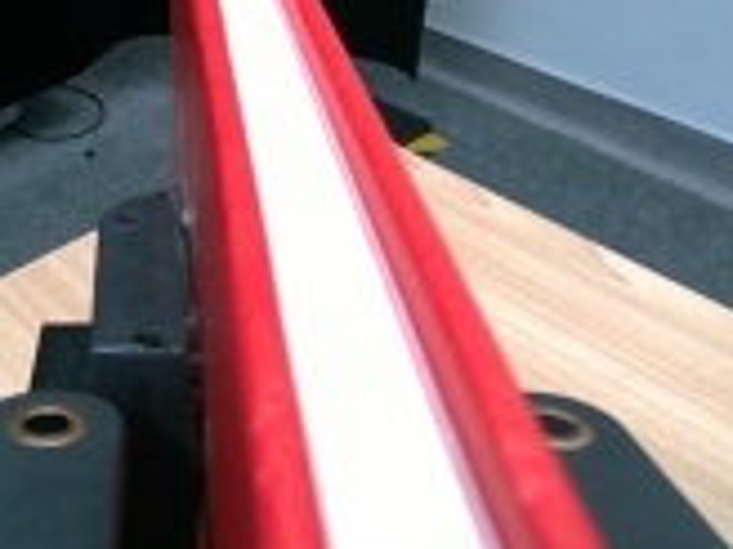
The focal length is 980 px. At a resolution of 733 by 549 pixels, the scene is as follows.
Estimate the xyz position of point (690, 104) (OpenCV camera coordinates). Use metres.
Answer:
(0.489, -0.268, 1.634)

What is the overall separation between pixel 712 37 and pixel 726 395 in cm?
122.8

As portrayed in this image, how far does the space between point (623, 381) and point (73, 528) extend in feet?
1.369

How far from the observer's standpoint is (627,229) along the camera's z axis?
1.557 metres

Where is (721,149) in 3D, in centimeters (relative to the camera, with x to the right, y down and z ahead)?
(52.9, -19.7, 162.8)

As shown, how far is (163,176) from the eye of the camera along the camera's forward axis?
5.397ft

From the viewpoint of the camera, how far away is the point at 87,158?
168.6 cm

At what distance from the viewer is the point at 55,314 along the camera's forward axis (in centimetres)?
46.8

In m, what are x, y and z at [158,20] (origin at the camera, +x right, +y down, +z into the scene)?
(-0.384, -0.474, 1.745)

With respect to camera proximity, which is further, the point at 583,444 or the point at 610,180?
the point at 610,180

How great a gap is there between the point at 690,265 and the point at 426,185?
101.5 cm

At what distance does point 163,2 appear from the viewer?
5.648ft

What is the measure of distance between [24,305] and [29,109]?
4.795ft

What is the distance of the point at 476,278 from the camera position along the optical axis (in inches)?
19.98

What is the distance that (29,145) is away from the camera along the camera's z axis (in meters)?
1.705

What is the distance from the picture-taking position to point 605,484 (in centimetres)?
7.4

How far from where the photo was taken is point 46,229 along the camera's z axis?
1518 mm

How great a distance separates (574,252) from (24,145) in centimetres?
140.2

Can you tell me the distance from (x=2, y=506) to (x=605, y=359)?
0.425 meters
